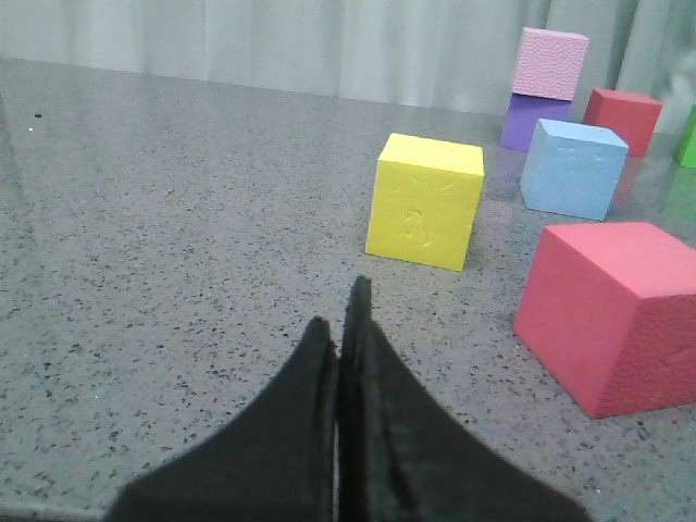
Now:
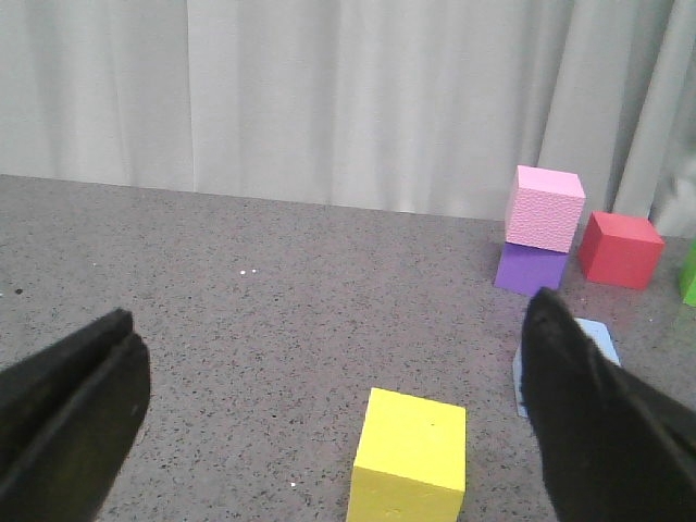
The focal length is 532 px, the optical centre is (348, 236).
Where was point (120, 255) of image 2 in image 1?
[135, 107]
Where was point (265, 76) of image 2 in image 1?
out of view
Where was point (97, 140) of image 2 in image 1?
[112, 26]
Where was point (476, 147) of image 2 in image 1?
[481, 36]
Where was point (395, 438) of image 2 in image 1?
[416, 153]
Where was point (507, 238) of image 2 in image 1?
[513, 88]
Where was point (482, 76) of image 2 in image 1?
out of view
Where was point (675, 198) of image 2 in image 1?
[671, 94]
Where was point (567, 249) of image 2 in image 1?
[570, 98]
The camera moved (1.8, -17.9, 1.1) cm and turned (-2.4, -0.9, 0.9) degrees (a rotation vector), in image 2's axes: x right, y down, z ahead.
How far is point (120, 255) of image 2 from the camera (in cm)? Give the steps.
Same point in image 1: (135, 107)
Lens distortion: small
With the camera's turn undone = (135, 107) rotated by (2.4, 0.9, -0.9) degrees = (140, 87)
Disparity in y = 87 - 255 = -168 px
Pixels from centre = 87 - 236 = -149 px
Depth = (focal length * move down - pixels from centre * move ahead) / disparity = (532 * (-17.9) - (-149) * 1.1) / (-168) = (-9522.8 - (-163.9)) / (-168) = -9358.9 / (-168) = 55.7 cm
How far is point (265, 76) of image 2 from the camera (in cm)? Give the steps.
Same point in image 1: out of view, so can't triangulate
Estimated depth: about 64.0 cm
